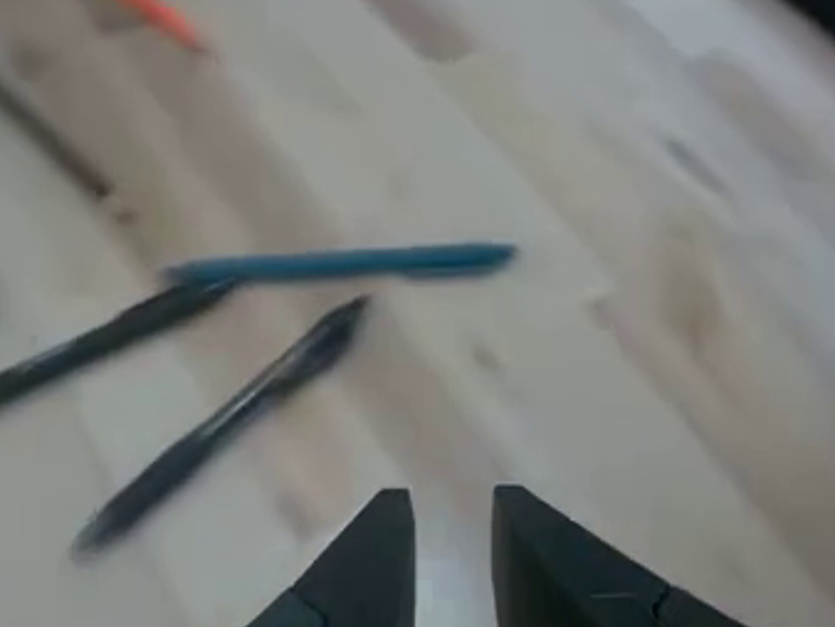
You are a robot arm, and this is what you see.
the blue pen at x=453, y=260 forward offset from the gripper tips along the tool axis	235mm
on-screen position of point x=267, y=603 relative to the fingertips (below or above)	Below
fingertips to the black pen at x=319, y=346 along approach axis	198mm
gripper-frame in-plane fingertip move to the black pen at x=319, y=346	Left: 33mm, down: 43mm
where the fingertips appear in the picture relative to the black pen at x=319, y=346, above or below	Below
